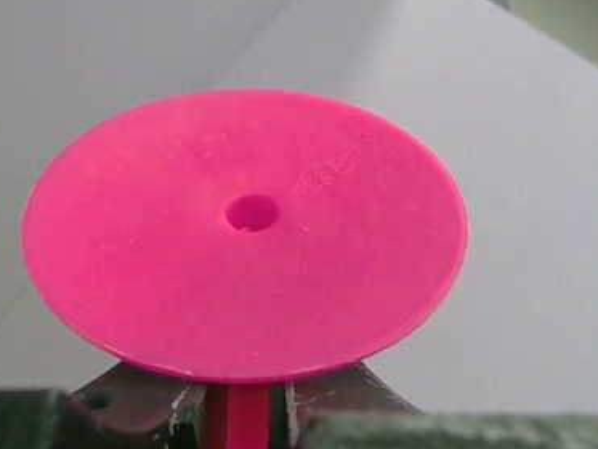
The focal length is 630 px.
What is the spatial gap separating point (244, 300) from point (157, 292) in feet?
0.04

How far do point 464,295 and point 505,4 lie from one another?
0.86 metres

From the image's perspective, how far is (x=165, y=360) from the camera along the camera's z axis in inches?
3.32

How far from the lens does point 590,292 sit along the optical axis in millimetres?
655

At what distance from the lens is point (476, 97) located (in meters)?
0.75

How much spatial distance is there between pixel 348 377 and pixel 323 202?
0.03m

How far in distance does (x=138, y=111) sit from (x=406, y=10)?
29.71 inches

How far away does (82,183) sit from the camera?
0.11m

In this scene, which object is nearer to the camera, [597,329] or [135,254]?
[135,254]

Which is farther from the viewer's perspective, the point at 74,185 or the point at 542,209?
the point at 542,209

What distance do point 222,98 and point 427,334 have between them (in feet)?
1.98

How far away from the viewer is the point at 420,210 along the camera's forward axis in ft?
0.35

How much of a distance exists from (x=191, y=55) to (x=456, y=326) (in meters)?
0.47

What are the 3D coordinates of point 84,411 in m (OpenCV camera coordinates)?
(-0.013, 0.011, 0.037)

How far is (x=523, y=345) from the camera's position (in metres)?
0.66

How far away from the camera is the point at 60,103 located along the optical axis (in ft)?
2.32

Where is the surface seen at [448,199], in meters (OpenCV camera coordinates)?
(0.026, -0.004, 0.108)

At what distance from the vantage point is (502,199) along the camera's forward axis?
2.314ft

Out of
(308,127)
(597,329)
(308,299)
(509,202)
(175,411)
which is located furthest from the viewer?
(509,202)

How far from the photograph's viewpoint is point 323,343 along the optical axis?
0.09 meters

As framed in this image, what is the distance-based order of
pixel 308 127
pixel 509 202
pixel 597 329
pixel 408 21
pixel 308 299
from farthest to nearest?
pixel 408 21 > pixel 509 202 > pixel 597 329 > pixel 308 127 > pixel 308 299

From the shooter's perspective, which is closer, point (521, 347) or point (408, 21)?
point (521, 347)

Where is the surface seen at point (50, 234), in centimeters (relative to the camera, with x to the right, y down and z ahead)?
(-4.0, 0.2, 9.9)
